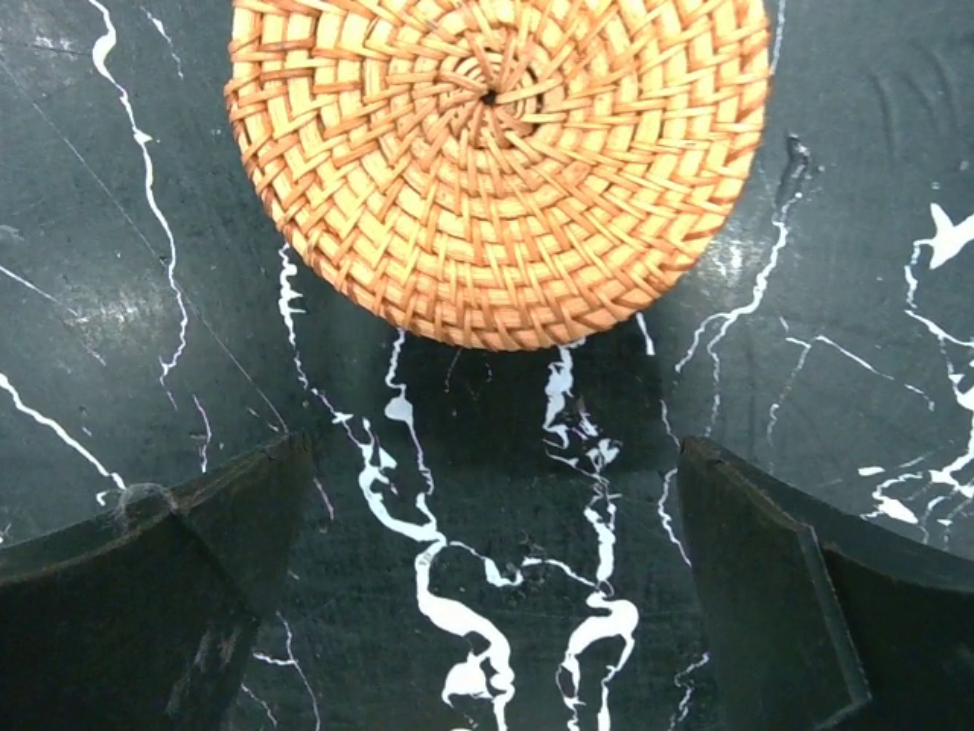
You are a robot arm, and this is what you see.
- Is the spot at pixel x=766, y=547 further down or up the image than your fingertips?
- down
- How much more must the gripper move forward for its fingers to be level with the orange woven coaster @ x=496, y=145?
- about 3.9 cm
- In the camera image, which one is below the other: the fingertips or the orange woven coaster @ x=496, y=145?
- the fingertips
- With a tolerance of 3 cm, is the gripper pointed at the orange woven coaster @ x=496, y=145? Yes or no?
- no
